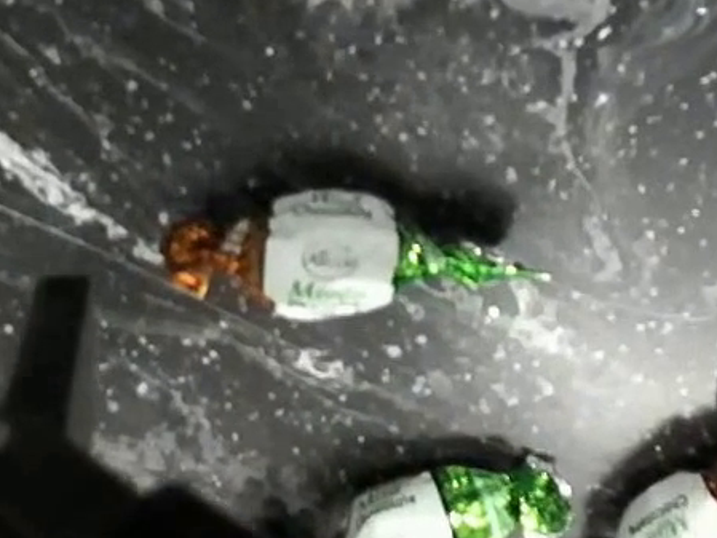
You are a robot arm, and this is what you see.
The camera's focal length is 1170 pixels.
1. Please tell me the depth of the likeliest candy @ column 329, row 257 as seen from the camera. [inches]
7.5 in
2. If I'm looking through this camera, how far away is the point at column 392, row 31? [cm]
18.9 cm
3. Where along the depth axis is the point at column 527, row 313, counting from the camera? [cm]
22.0 cm
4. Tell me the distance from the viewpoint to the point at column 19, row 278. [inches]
8.1 in
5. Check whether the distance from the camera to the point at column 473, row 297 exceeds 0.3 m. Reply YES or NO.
NO
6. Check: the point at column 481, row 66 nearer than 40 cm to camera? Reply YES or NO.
YES
